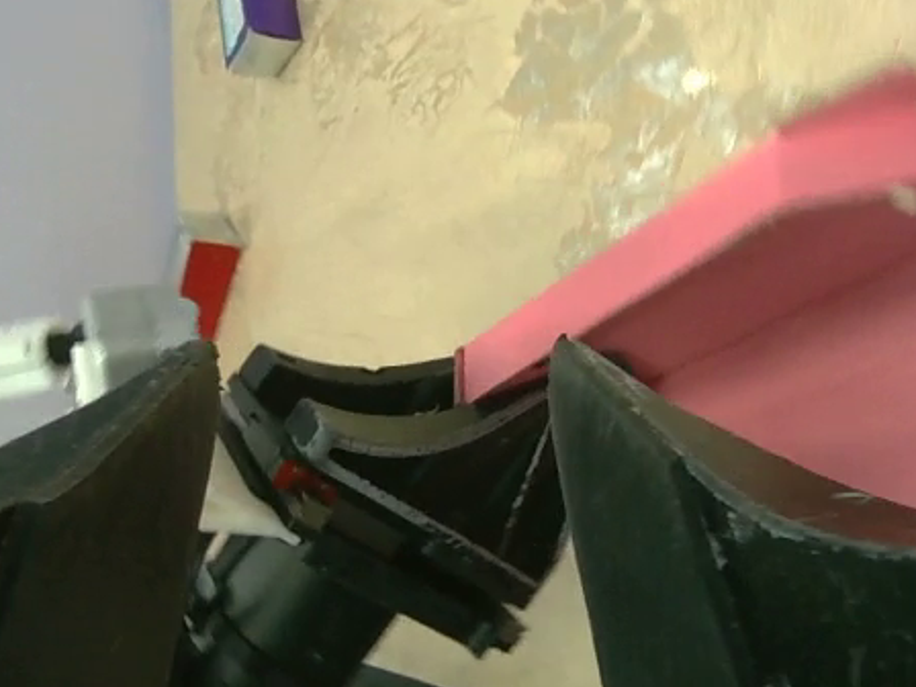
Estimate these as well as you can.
Question: quick check: the pink sheet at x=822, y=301 left or right of the tool tip
Answer: Right

Question: Question for the scene: gripper goes 0.11 meters ahead in its facing direction — is the pink sheet still beyond it?
Answer: Nope

